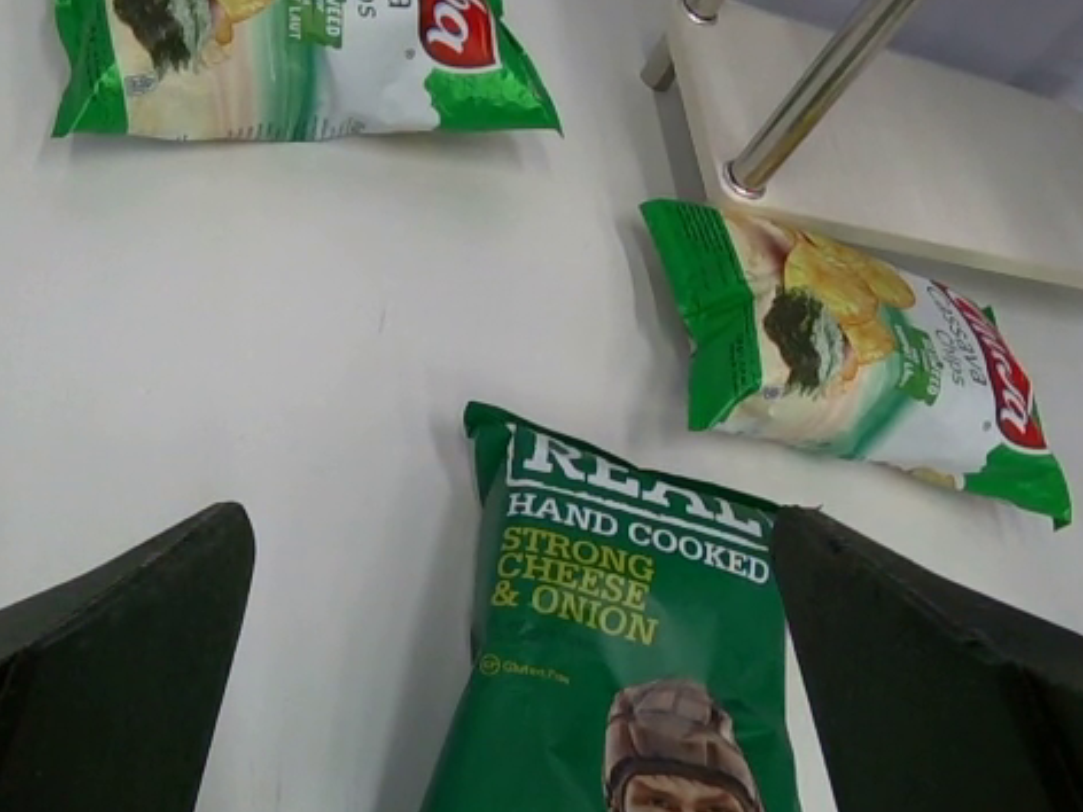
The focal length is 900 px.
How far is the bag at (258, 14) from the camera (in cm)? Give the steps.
Physical span ≈ 23.6 cm
Edge pixels: (56, 10), (499, 19)
Apparent span = √((499 - 56)² + (19 - 10)²) = 443 px
Depth = focal length × physical span / apparent span = 900 × 23.6 / 443 = 47.9 cm
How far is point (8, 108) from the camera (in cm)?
46.4
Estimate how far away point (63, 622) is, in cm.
9.3
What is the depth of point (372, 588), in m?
0.415
